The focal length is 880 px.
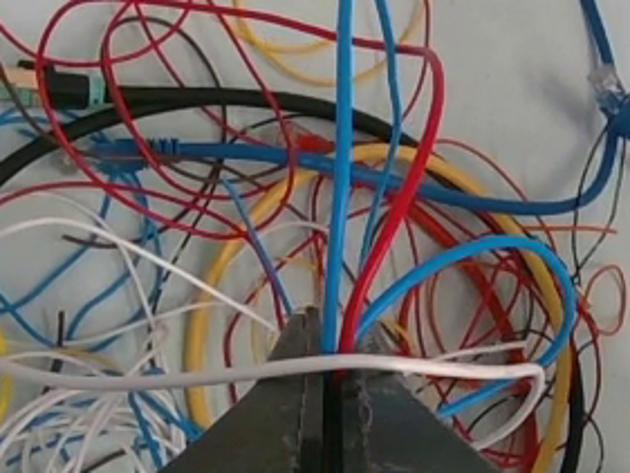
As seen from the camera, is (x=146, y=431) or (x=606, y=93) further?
(x=606, y=93)

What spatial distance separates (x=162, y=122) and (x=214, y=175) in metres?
0.028

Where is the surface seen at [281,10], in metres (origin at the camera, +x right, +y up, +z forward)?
(-0.014, 0.096, 0.371)

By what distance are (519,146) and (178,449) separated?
214 mm

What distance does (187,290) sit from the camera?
1.090 feet

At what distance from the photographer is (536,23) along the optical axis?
0.434 meters

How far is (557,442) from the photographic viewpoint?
0.373 m

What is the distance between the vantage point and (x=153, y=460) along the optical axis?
31.4 centimetres

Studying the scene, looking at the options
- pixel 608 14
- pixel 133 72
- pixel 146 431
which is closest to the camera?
pixel 146 431

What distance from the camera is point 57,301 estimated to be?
0.312 meters

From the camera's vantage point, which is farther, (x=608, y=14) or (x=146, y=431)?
(x=608, y=14)

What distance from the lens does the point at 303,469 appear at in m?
0.084

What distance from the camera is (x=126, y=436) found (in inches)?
12.21

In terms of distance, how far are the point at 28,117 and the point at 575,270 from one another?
25.8 cm

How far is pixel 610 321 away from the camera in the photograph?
425mm

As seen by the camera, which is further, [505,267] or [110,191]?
[505,267]

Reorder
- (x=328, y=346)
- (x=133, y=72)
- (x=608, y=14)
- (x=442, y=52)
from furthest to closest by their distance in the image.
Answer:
(x=608, y=14) → (x=442, y=52) → (x=133, y=72) → (x=328, y=346)

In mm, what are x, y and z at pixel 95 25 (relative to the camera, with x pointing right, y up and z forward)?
(-83, 80, 334)

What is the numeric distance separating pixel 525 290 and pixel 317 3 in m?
0.158

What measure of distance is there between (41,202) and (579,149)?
0.261 metres

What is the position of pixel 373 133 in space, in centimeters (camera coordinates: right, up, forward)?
(2.5, 4.4, 37.1)

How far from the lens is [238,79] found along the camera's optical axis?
1.169 ft

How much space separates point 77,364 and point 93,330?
13mm
